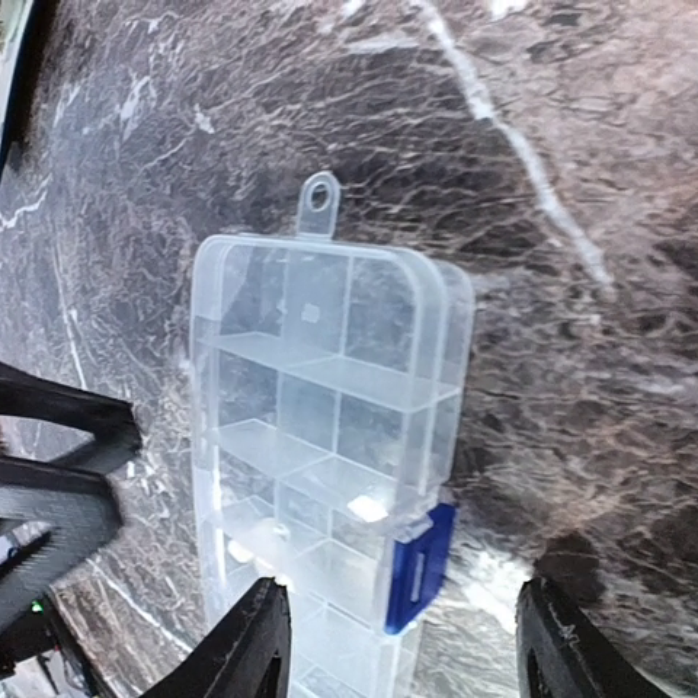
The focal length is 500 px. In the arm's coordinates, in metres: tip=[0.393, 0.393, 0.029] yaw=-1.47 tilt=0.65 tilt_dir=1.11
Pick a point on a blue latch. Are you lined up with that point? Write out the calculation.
Blue latch: pixel (420, 560)
Spot straight below the gripper: (403, 602)
Gap right in the image ≈ 0.003 m
Gap up in the image ≈ 0.010 m
Image right, in the arm's axes = (cos(yaw), sin(yaw)) = (cos(-1.47), sin(-1.47)) = (0.101, -0.995)
Image up, in the arm's axes = (-sin(yaw), cos(yaw)) = (0.995, 0.101)
Move = gap right × image right + gap up × image up = 0.003 × (0.101, -0.995) + 0.010 × (0.995, 0.101) = (0.010, -0.002) m
New position = tip + move = (0.393, 0.393) + (0.010, -0.002) = (0.403, 0.391) m
Length of the move = √(0.010² + (-0.002)²) = 0.010 m
Lined up (within 0.02 m)? 0.010 < 0.02, so yes
